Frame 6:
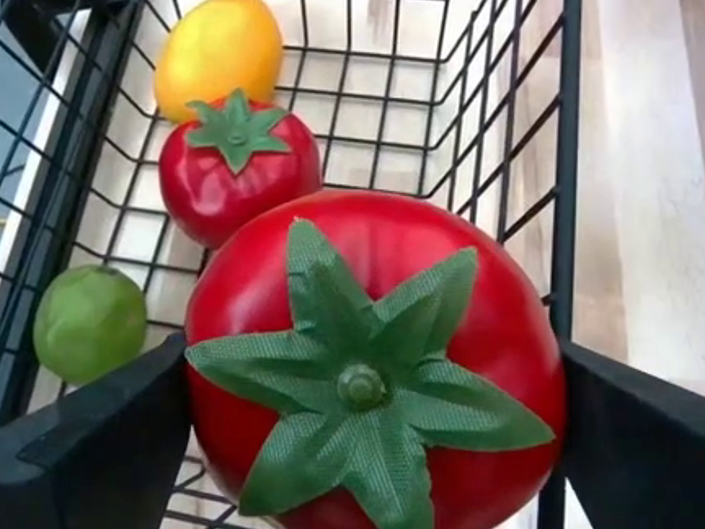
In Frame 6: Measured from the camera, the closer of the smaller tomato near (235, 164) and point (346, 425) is point (346, 425).
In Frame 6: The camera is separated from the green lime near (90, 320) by 0.210 m.
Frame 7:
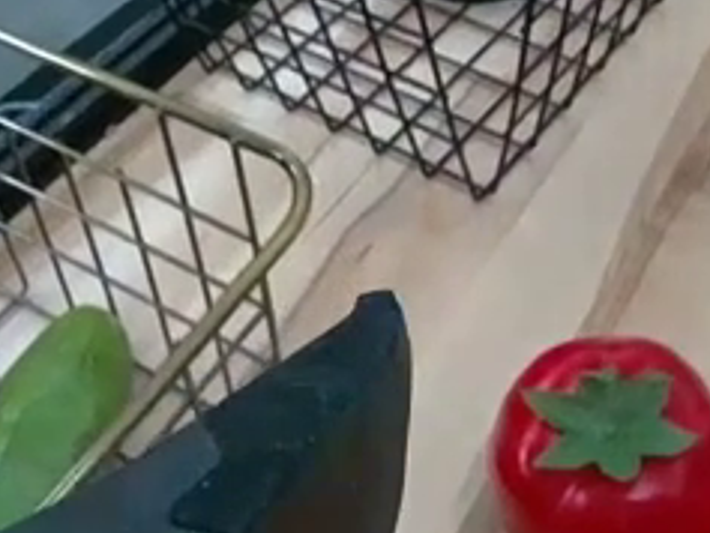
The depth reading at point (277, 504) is 0.068 m.
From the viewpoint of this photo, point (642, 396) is 0.252 m away.
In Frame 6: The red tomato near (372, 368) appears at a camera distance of 0.077 m.
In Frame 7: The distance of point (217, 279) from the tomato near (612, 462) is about 0.161 m.
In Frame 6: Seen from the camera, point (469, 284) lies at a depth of 0.077 m.
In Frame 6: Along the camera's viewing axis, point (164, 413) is 0.085 m out.
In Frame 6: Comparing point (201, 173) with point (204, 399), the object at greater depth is point (201, 173).
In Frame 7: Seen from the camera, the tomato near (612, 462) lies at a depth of 0.242 m.
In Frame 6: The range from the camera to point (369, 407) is 0.076 m.
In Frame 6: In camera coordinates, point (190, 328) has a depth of 0.090 m.
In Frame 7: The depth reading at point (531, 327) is 0.346 m.
